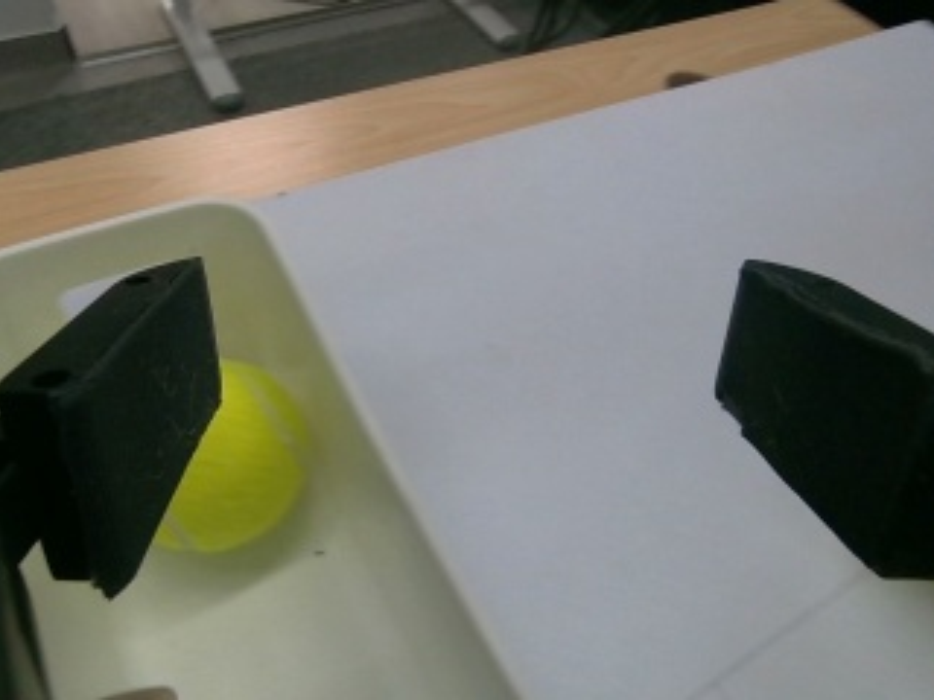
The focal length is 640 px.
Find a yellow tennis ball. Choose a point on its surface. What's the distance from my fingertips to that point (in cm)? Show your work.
Where the fingertips would meet: at (456, 322), depth ≈ 10.8 cm
Yellow tennis ball: at (234, 462), depth ≈ 20.8 cm
Ahead = object depth − fingertip depth = 20.8 − 10.8 = 10.0 cm
Right of the fingertips ≈ -6.8 cm
Down from the fingertips ≈ 4.1 cm
Total distance = √(ahead² + right² + down²) = √(10.0² + (-6.8)² + 4.1²) = 12.8 cm
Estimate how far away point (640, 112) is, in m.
0.431
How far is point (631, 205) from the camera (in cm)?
37.3
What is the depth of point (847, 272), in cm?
35.9
